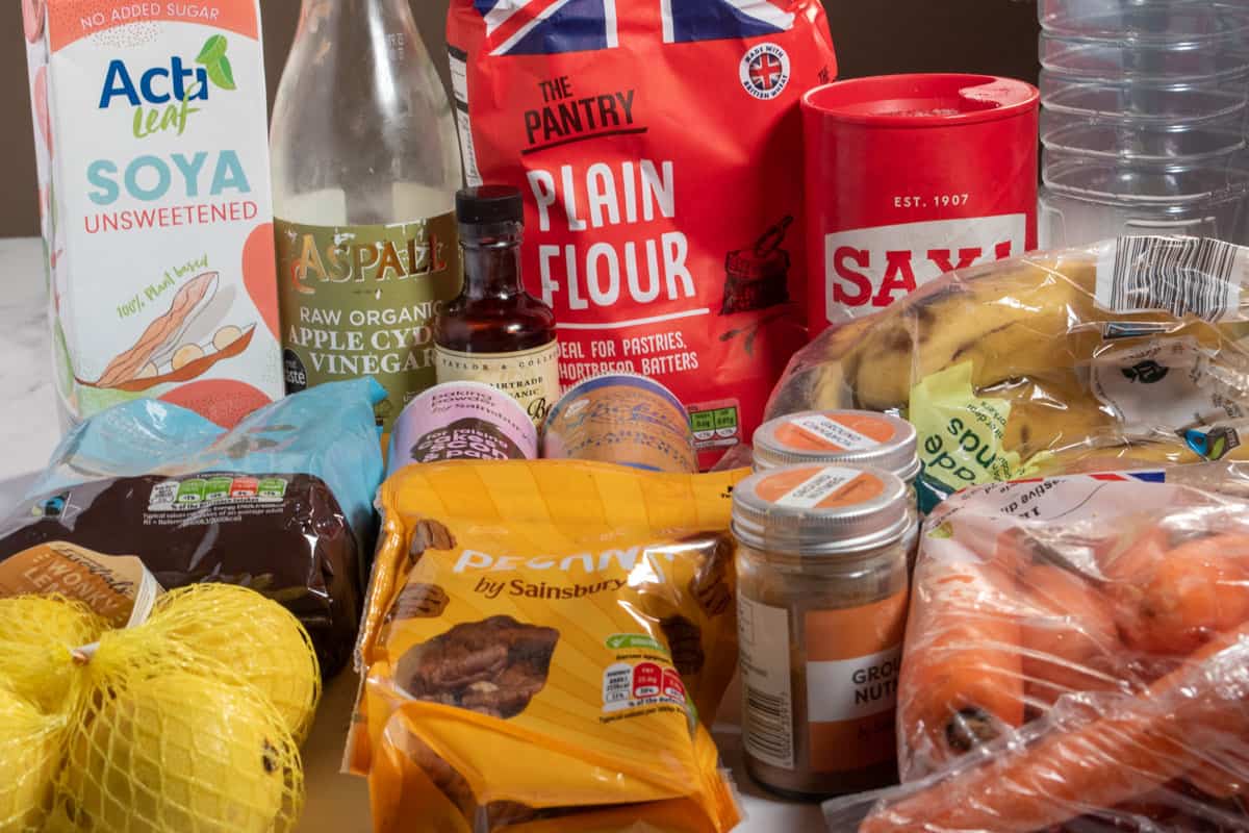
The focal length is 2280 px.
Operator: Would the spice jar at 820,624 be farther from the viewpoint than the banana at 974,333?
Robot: nope
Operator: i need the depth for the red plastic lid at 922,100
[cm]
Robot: about 94.5 cm
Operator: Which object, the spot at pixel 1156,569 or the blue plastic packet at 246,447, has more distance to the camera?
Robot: the blue plastic packet at 246,447
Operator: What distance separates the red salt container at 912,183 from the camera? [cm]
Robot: about 88.5 cm
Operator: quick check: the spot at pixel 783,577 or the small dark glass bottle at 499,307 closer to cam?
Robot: the spot at pixel 783,577
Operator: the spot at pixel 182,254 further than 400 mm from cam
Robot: yep
